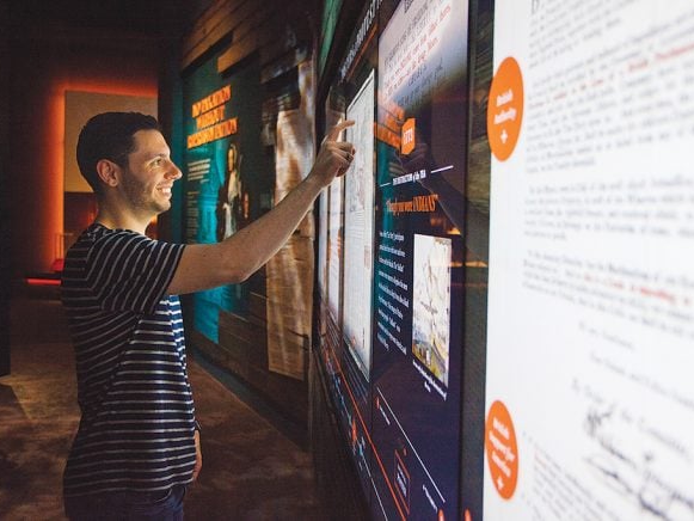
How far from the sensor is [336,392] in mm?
2558

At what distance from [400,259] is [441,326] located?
12.6 inches

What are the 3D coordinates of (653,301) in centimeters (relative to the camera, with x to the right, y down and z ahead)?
(22, 3, 46)

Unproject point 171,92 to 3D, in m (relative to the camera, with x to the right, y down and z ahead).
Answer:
(-2.07, -1.98, 7.45)

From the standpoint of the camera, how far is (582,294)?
22.2 inches

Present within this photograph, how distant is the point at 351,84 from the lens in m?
2.25

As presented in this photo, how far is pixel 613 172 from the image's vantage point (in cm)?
51

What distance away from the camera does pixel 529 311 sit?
687mm

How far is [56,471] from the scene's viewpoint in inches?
149

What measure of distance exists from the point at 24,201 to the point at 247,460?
9.02 meters

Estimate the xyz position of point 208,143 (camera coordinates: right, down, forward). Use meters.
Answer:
(-1.40, -1.17, 6.38)

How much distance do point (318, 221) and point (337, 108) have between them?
3.78 ft

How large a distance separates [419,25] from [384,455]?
947mm

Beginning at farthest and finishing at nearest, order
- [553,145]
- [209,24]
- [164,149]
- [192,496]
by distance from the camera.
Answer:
[209,24], [192,496], [164,149], [553,145]

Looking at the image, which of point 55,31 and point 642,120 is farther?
point 55,31

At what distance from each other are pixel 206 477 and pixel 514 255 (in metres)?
3.44

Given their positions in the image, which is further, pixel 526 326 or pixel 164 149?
pixel 164 149

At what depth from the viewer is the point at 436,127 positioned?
107cm

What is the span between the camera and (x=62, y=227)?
37.0ft

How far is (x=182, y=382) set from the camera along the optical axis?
1692 millimetres

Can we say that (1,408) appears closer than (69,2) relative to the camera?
Yes

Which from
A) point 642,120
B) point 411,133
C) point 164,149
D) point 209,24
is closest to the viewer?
point 642,120

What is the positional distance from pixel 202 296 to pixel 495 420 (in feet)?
19.7
